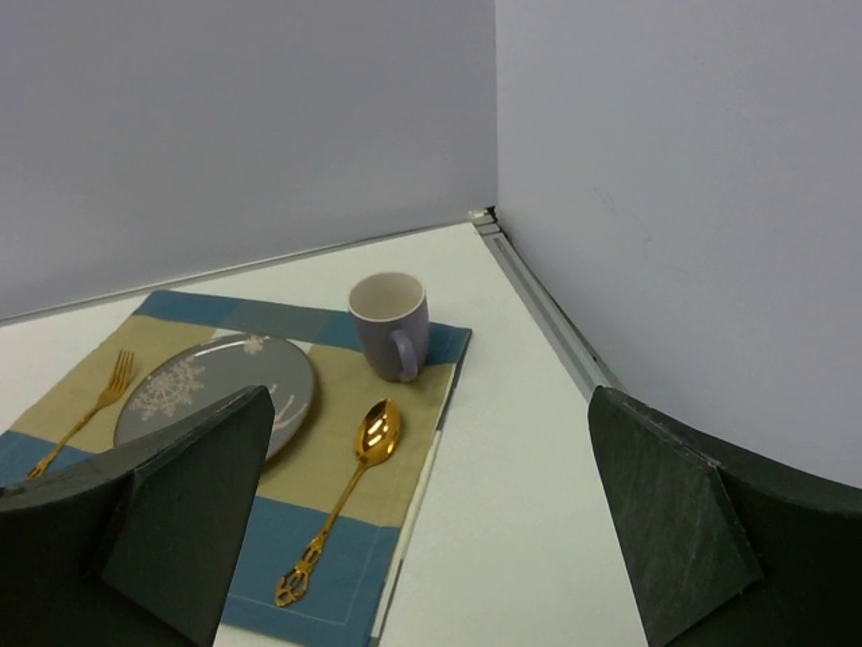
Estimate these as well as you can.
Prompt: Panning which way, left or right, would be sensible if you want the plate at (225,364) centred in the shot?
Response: left

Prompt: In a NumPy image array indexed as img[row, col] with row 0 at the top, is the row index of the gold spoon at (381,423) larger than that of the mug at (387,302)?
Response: yes

